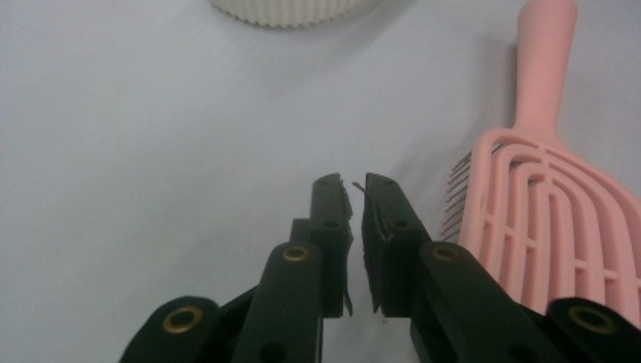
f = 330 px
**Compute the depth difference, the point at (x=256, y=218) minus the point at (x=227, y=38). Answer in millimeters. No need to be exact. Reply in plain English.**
Looks like -57 millimetres.

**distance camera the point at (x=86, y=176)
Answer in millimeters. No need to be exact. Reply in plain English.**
Roughly 160 millimetres from the viewpoint.

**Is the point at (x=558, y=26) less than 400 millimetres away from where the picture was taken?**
Yes

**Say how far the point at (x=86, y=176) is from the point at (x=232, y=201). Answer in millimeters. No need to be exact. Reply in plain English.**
Straight line: 74 millimetres.

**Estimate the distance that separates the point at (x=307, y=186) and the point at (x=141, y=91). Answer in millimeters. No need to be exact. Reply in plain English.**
Roughly 113 millimetres in a straight line.

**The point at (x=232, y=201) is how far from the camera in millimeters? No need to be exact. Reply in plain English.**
157 millimetres or so.

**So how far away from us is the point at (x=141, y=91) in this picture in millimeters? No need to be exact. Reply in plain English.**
Roughly 187 millimetres from the viewpoint.

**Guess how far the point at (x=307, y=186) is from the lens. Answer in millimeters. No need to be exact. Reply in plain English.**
Approximately 163 millimetres.

